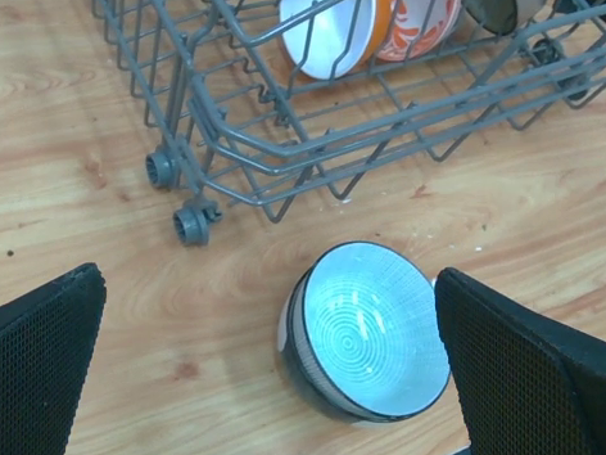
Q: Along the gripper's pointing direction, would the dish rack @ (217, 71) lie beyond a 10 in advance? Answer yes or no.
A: Yes
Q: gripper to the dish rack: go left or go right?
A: For the dish rack, it's left.
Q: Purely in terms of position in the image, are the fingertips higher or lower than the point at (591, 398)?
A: The fingertips are higher in the image.
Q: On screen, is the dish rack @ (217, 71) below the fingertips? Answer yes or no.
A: No.
